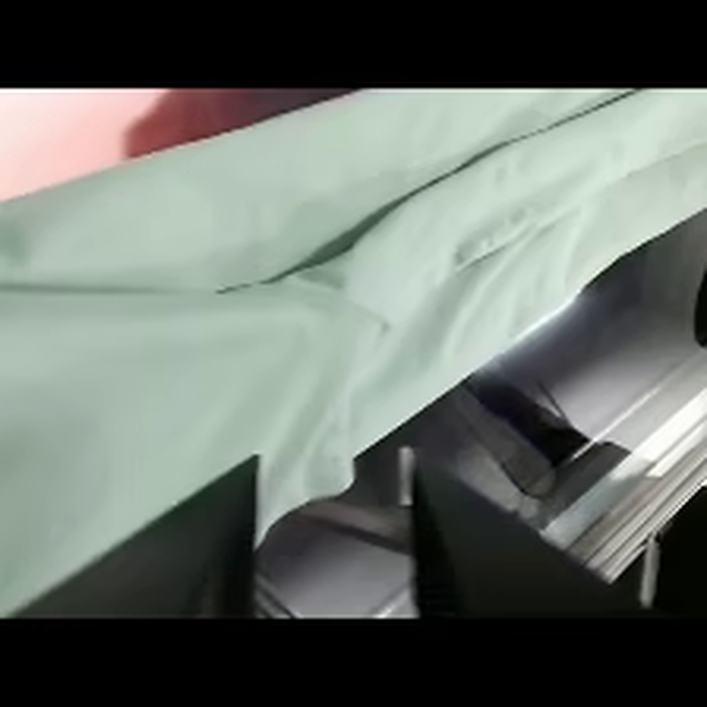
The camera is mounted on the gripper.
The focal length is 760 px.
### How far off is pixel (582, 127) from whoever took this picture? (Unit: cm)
42.3 cm or so.

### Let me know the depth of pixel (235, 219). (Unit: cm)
Estimated at 29.6 cm.

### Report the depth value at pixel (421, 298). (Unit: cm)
Maybe 38.4 cm.

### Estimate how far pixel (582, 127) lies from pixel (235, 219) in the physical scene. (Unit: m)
Roughly 0.231 m.

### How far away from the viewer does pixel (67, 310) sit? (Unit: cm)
Roughly 26.6 cm.

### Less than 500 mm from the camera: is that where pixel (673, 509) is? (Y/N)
N

